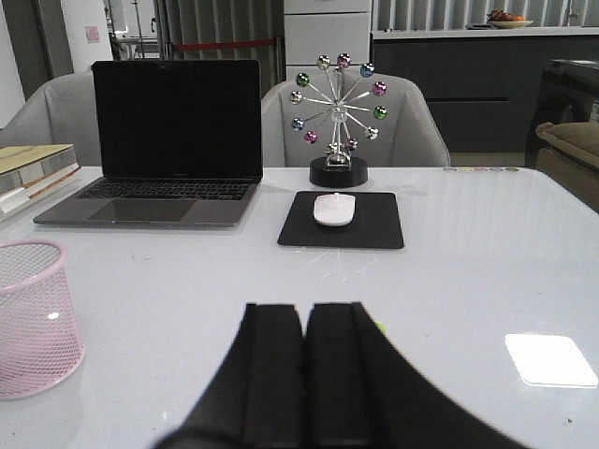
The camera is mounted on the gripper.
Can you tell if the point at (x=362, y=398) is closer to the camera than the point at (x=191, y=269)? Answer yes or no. Yes.
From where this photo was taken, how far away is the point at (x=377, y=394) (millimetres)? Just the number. 81
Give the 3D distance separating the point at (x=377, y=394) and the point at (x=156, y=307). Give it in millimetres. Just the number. 427
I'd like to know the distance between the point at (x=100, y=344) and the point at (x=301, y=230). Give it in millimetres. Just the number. 298
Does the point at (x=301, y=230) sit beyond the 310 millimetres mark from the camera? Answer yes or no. Yes.
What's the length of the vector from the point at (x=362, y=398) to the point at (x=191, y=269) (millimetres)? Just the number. 480
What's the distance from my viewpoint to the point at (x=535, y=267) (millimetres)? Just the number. 529
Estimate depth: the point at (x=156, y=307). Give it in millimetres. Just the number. 473
